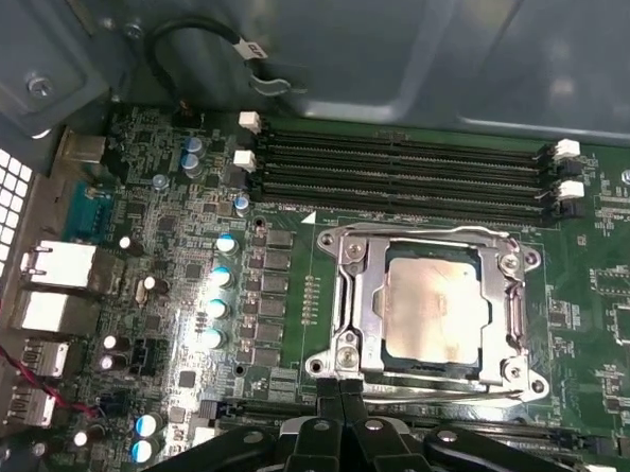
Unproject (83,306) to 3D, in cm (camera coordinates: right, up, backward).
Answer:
(-9.3, -2.8, -16.8)

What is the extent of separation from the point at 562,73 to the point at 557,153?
0.038 m

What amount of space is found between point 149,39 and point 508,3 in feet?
0.429

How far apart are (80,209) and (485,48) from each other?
182 mm

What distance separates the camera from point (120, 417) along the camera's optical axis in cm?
17.0

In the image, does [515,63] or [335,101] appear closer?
[515,63]

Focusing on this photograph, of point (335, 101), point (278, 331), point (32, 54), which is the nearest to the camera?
point (32, 54)

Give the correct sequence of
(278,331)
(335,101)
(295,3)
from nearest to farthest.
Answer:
(295,3) → (278,331) → (335,101)

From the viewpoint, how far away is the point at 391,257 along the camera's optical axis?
0.187 m

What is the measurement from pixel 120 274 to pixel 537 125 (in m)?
0.207

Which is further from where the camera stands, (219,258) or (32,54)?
(219,258)

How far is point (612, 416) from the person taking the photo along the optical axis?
6.88 inches

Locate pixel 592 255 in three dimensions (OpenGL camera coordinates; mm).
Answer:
(129, -9, -194)

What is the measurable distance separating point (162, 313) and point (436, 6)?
0.529 ft

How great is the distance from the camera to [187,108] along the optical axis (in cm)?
19.7

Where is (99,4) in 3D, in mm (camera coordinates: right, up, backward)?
(-74, 79, -143)

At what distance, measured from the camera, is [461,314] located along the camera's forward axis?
17.8 centimetres

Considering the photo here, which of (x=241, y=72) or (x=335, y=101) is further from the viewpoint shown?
(x=335, y=101)

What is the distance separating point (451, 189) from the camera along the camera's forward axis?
200mm

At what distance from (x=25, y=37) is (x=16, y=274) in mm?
84

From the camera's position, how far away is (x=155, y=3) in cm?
15.2

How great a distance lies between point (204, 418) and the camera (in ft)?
0.511

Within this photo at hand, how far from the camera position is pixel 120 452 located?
0.549 ft
